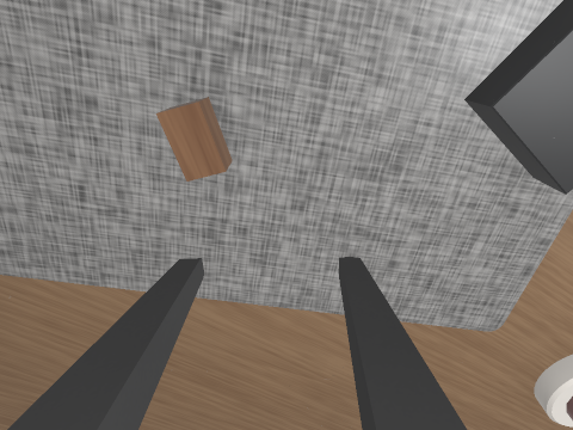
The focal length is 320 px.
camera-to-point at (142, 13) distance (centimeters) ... 18
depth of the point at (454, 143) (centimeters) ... 20
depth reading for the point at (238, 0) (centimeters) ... 17
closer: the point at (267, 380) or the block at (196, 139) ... block at (196, 139)
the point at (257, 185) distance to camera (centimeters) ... 22
